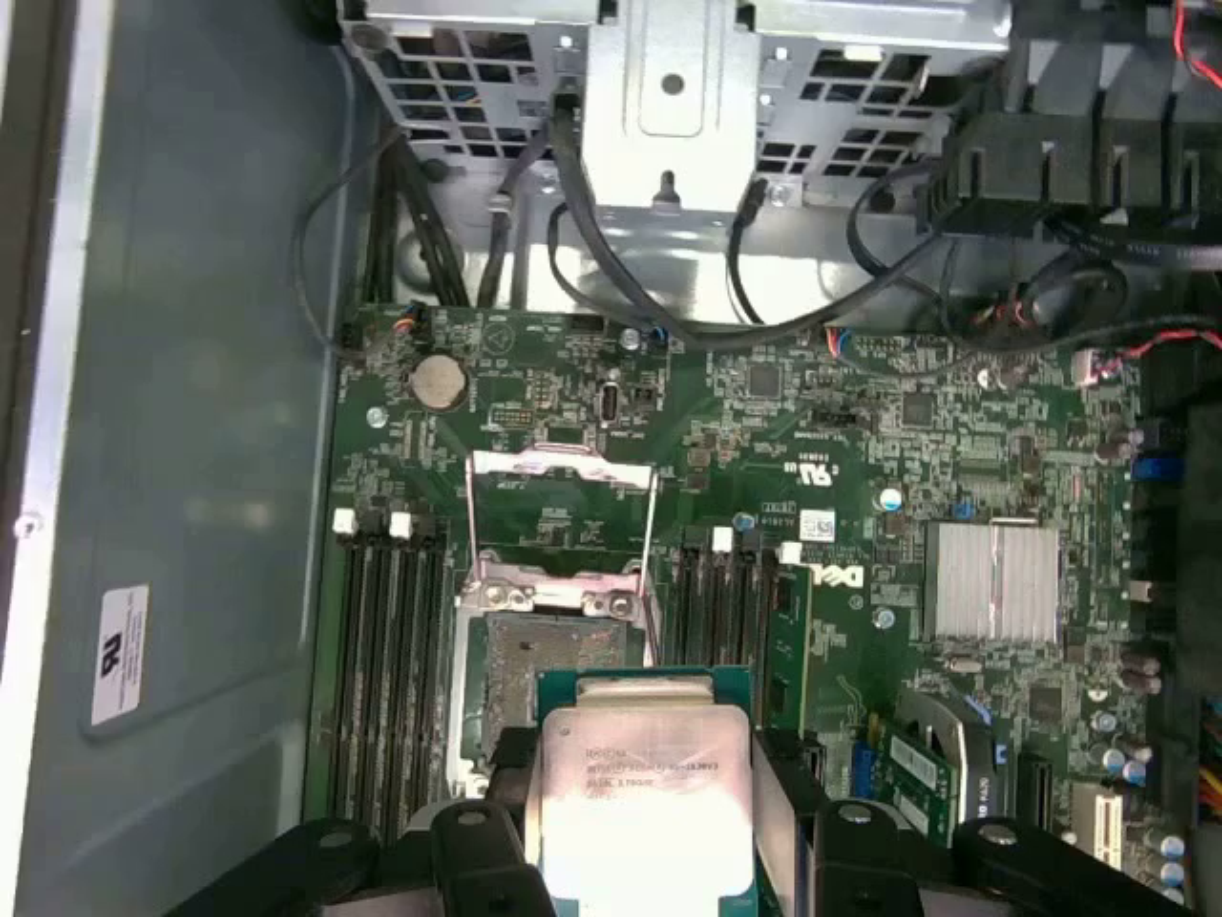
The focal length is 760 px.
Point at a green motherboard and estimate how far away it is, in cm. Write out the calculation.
Position in the image: (808, 469)
Endpoints: (324, 564), (1127, 605)
Size in pixels = √((1127 - 324)² + (605 - 564)²) = 804 px
Real size ≈ 29.9 cm
Depth = focal length × real size / size in pixels = 760 × 29.9 / 804 = 28.3 cm
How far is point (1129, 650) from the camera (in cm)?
27.7
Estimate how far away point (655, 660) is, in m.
0.278
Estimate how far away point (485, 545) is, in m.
0.285
